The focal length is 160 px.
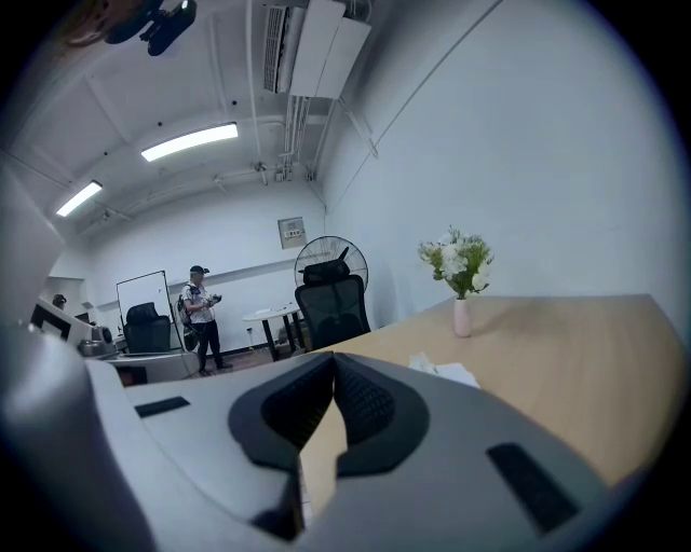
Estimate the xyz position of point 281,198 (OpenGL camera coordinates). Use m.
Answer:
(-1.050, 1.447, -2.810)

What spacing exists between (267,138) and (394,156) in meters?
2.010

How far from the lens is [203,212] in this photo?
91.70 inches

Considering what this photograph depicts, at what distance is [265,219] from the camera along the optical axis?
270.8cm

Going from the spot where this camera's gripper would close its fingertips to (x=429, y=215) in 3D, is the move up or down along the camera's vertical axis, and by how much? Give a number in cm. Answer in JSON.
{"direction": "up", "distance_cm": 45.9}

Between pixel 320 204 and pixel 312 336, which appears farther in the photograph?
pixel 320 204

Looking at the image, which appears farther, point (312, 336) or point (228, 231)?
point (228, 231)

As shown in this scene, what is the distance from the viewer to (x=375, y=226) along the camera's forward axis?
162.7 cm

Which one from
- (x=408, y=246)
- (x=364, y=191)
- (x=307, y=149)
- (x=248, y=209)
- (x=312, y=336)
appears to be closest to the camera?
(x=312, y=336)

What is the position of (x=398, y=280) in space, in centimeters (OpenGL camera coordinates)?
(56.9, -4.8, -144.3)

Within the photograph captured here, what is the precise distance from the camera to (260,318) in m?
1.778

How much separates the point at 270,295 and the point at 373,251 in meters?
1.947

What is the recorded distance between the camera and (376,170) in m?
1.366

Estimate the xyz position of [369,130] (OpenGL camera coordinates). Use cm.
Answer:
(31.6, 140.5, -125.5)

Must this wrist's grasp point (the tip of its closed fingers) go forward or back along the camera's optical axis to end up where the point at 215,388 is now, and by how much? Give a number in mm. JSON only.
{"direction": "back", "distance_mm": 56}

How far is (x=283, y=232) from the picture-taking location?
2.814 m

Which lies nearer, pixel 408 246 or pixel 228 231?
pixel 408 246

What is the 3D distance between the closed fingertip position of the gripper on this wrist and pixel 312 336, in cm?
109.9

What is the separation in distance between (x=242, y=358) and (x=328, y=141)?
372.5 cm

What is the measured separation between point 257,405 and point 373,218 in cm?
174.5

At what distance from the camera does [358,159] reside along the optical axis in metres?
1.563

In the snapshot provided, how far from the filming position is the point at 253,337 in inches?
103.41

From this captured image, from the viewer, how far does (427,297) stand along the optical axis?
1.146 metres

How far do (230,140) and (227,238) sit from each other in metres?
1.580

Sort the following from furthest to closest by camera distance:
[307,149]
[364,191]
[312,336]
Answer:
[307,149] → [364,191] → [312,336]

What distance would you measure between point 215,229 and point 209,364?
2.338 metres

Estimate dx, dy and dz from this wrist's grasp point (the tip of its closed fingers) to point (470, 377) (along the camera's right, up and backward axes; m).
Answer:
(0.246, -0.131, -0.109)
